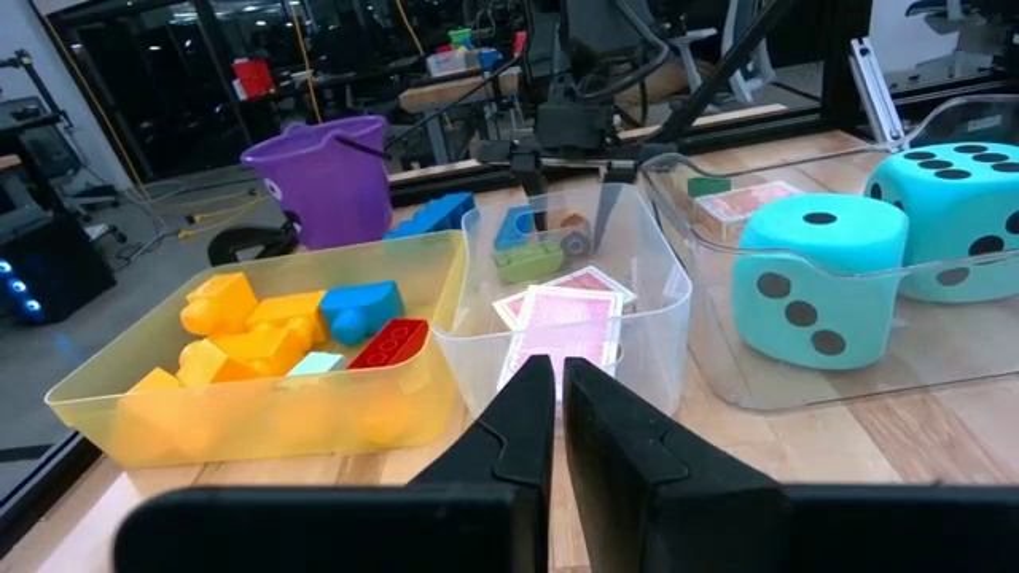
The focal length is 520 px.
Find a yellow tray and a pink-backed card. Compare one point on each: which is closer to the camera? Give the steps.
Yellow tray: pixel (359, 411), depth: about 30.2 cm
Pink-backed card: pixel (558, 304), depth: about 34.7 cm
Compare the depths: 30.2 < 34.7
Closer: yellow tray
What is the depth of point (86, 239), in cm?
316.2
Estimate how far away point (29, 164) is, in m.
3.261
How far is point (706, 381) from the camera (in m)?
0.313
